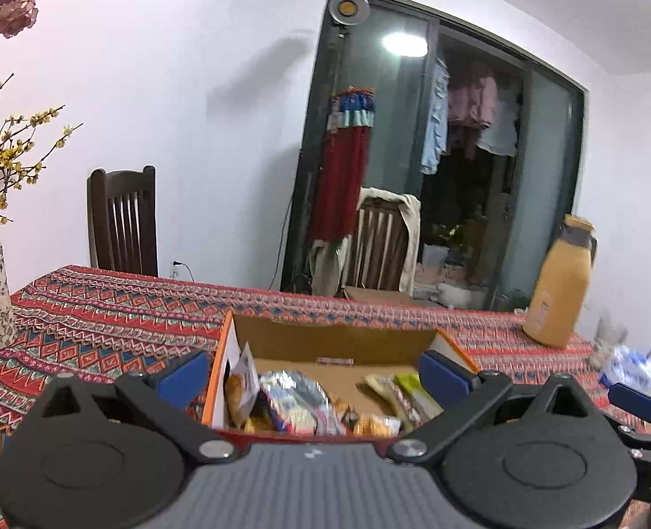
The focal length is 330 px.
As the crow flies, the surface at (420, 299) to the surface at (561, 249) is 8.1 ft.
The camera is separated from the surface at (512, 378) by 1.7 ft.
In this image, the depth of the surface at (561, 249) is roughly 2.1 ft.
The surface at (420, 299) is at a depth of 10.0 ft.
The surface at (439, 300) sits 9.9 ft from the camera.
